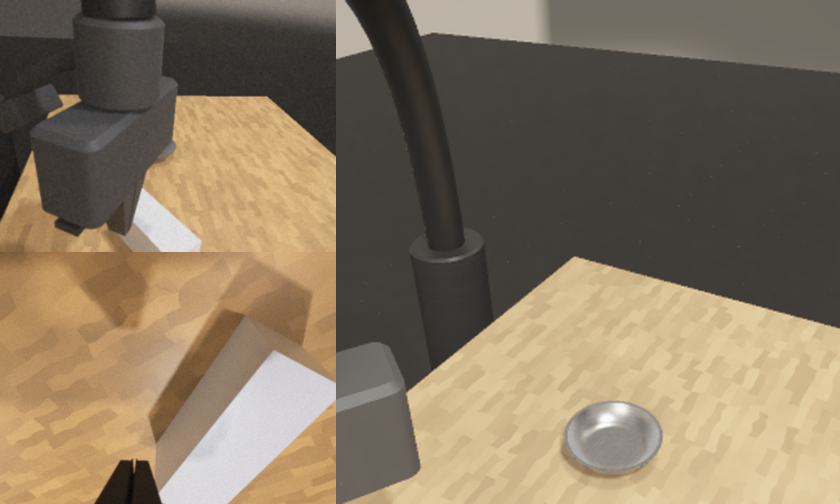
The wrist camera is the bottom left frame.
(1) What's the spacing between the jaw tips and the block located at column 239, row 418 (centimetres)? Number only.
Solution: 5.4
